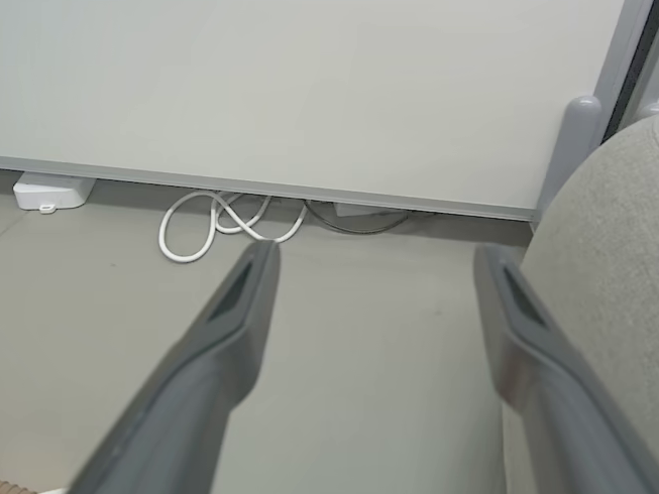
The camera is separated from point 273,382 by 20.9 inches.
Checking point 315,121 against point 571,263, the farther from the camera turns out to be point 315,121.
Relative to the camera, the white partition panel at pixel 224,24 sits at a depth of 21.8 inches.
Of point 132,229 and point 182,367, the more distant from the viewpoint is point 132,229.
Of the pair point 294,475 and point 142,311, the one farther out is point 142,311.
